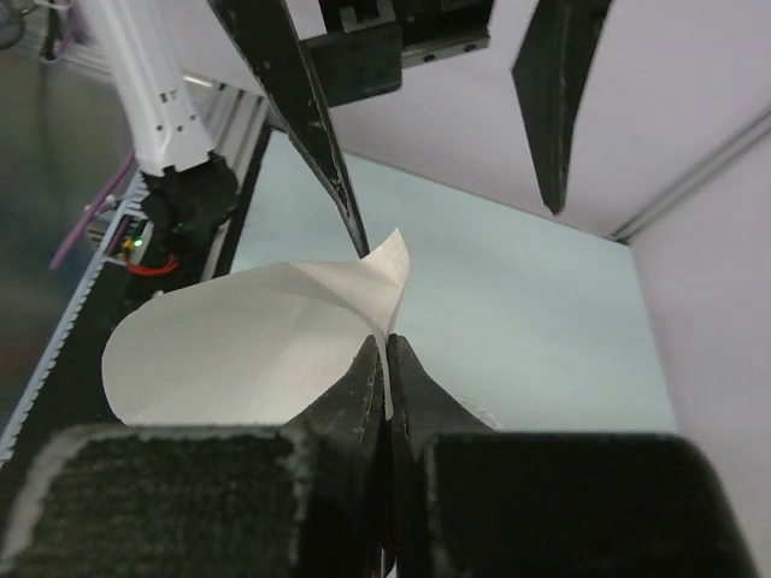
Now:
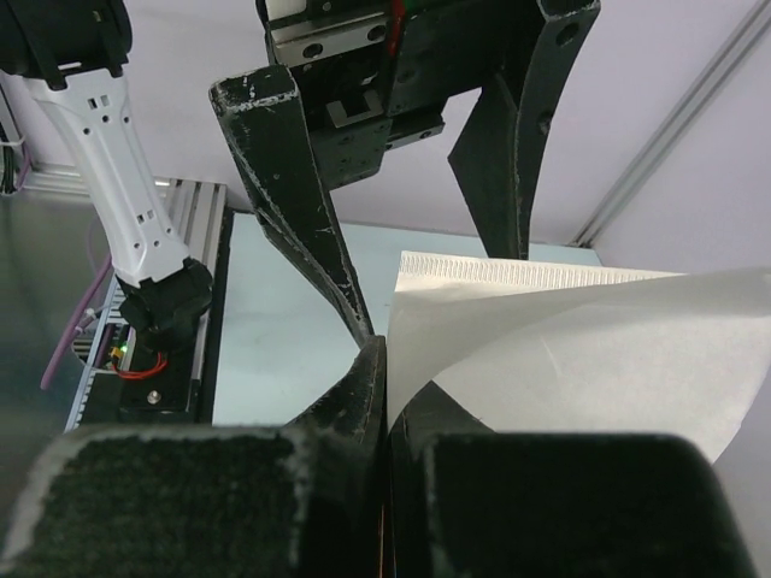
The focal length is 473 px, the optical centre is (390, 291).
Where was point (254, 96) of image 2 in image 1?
moved
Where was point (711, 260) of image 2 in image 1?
[750, 283]
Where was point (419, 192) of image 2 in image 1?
[465, 149]
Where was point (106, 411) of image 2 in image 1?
[110, 302]
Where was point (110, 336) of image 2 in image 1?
[125, 227]
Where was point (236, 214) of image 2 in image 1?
[273, 132]
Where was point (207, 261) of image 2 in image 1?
[237, 171]
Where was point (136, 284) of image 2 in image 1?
[159, 173]
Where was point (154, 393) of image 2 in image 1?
[160, 292]
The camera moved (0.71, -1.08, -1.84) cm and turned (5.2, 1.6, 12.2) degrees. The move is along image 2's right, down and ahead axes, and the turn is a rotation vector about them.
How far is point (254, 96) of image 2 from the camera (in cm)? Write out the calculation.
Same point in image 1: it moved, so can't triangulate
Depth by eye: about 12.1 cm
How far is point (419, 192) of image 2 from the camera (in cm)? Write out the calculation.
Same point in image 1: (465, 149)
Lens distortion: small
Without the rotation = (465, 149) rotated by (-5.2, -1.6, -12.2) degrees = (424, 184)
Parallax in y = 184 - 192 = -8 px, too small to triangulate
Depth by eye: about 86.7 cm
